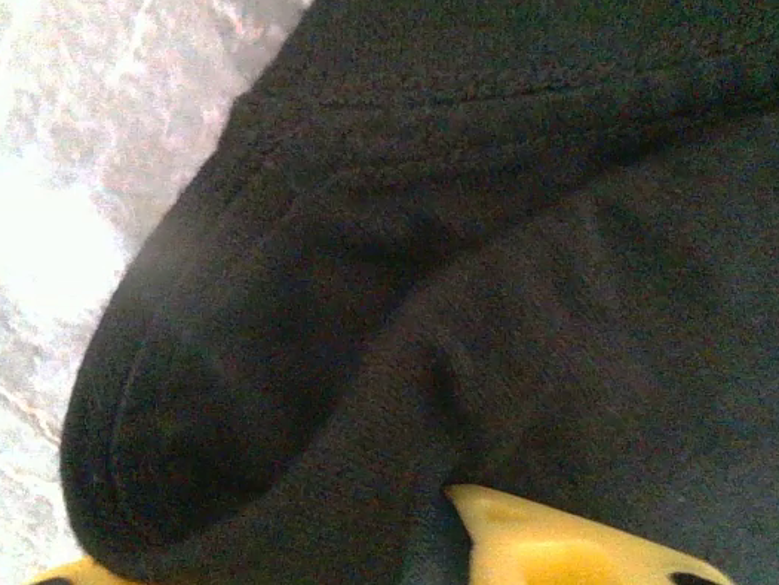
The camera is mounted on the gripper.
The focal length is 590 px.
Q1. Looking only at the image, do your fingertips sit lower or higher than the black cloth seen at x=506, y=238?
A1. Lower.

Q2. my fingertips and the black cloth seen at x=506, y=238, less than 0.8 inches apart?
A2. No.

